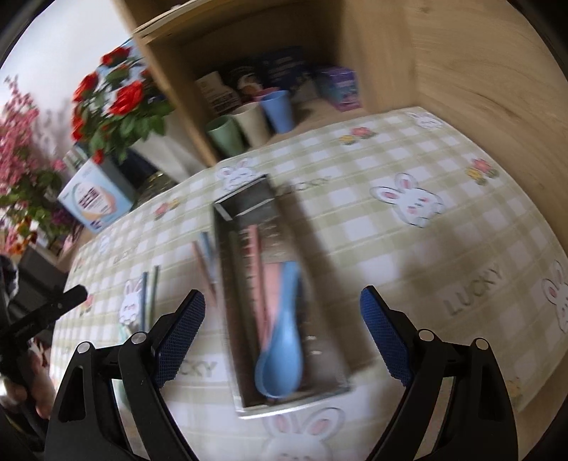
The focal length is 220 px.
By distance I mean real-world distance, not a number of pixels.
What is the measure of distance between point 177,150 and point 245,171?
190 mm

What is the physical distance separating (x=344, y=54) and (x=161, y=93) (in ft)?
1.50

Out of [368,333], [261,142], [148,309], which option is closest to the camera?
[368,333]

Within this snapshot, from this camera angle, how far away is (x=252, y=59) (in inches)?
18.75

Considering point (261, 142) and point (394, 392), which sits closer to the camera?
point (394, 392)

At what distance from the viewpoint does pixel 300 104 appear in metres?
0.63

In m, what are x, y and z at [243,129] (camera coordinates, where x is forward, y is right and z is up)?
(0.483, -0.090, 0.258)

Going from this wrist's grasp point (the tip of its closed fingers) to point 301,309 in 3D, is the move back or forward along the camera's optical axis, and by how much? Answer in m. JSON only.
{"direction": "forward", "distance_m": 0.085}

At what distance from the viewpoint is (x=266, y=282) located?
0.23 metres

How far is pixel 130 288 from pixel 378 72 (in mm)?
677

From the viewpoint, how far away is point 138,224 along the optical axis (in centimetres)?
46.3

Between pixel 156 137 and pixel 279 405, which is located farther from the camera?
pixel 156 137

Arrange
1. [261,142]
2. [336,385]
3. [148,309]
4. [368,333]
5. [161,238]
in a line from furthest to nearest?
1. [261,142]
2. [161,238]
3. [148,309]
4. [368,333]
5. [336,385]

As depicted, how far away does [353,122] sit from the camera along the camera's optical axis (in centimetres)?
42.2

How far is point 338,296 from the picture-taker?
21.2 cm

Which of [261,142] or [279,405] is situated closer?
[279,405]

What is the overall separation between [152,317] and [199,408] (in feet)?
0.52

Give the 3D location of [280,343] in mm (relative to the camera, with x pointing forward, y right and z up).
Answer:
(183, 1, -98)

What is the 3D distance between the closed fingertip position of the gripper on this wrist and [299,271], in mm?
73

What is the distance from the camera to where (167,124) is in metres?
0.39

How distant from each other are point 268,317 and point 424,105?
0.57 meters

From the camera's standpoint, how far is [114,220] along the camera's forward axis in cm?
62.8

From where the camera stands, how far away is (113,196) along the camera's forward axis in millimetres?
563

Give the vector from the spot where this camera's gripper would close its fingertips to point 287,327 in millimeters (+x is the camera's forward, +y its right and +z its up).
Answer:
(58, 5, -47)

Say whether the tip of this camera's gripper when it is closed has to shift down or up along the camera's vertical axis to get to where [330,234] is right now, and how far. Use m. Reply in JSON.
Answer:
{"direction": "up", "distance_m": 0.037}

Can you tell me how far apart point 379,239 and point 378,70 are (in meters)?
0.40

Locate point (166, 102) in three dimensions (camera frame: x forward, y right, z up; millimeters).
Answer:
(331, -224, 263)
